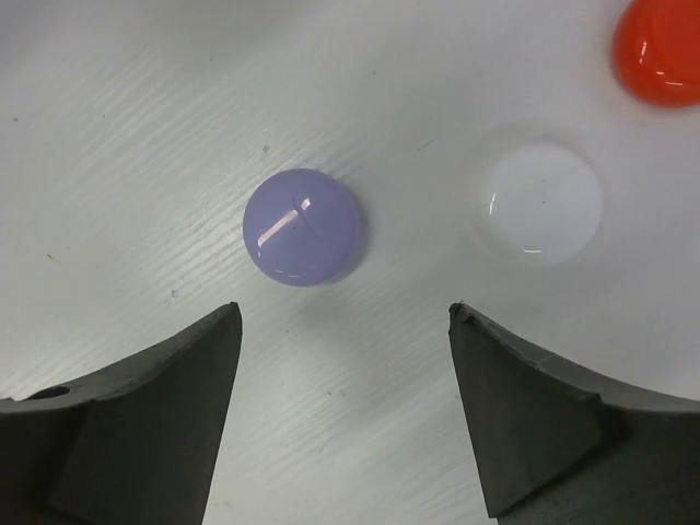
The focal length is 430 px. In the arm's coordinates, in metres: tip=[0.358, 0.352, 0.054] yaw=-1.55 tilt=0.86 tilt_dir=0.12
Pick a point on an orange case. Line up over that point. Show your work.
Orange case: at (658, 49)
Going straight down, the gripper lands at: (355, 298)
Error right in the picture: about 0.112 m
Error up in the picture: about 0.095 m
Picture right, in the arm's axes = (cos(yaw), sin(yaw)) = (cos(-1.55), sin(-1.55)) = (0.021, -1.000)
Picture up, in the arm's axes = (-sin(yaw), cos(yaw)) = (1.000, 0.021)
Move = error right * picture right + error up * picture up = 0.112 * (0.021, -1.000) + 0.095 * (1.000, 0.021) = (0.097, -0.110) m
Target = tip + move = (0.358, 0.352) + (0.097, -0.110) = (0.455, 0.242) m
Length of the move = sqrt(0.097^2 + (-0.110)^2) = 0.147 m
Lined up before moving (within 0.02 m)? 0.147 >= 0.02, so no
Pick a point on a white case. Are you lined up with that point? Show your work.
White case: at (541, 203)
Going straight down, the gripper lands at: (355, 298)
Error right in the picture: about 0.073 m
Error up in the picture: about 0.039 m
Picture right, in the arm's axes = (cos(yaw), sin(yaw)) = (cos(-1.55), sin(-1.55)) = (0.021, -1.000)
Picture up, in the arm's axes = (-sin(yaw), cos(yaw)) = (1.000, 0.021)
Move = error right * picture right + error up * picture up = 0.073 * (0.021, -1.000) + 0.039 * (1.000, 0.021) = (0.041, -0.072) m
Target = tip + move = (0.358, 0.352) + (0.041, -0.072) = (0.399, 0.280) m
Length of the move = sqrt(0.041^2 + (-0.072)^2) = 0.083 m
Lined up (within 0.02 m)? 0.083 >= 0.02, so no
